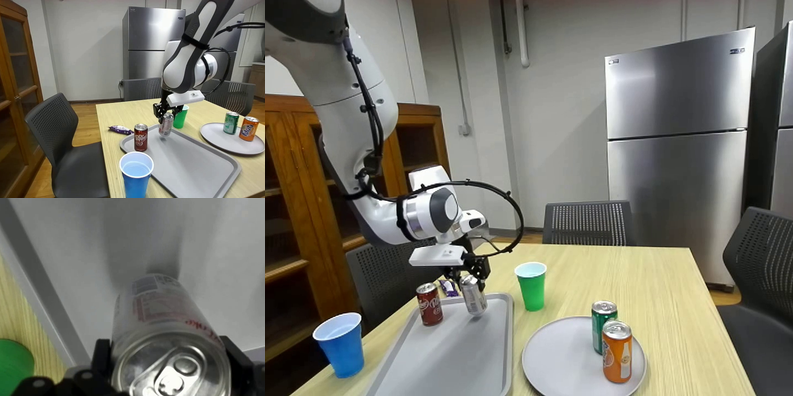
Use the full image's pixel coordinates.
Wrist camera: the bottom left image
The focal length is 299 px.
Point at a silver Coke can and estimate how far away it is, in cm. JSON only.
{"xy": [163, 305], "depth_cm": 15.7}
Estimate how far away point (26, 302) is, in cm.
27.1
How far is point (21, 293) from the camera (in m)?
0.27
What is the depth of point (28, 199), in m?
0.22
